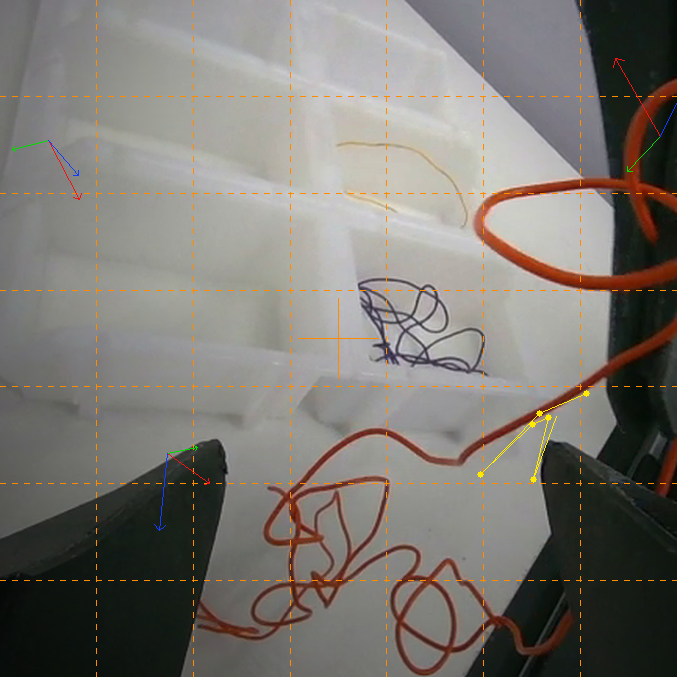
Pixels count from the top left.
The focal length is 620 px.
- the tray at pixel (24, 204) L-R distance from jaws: 19.3 cm left
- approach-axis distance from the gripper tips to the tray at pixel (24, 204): 19.8 cm
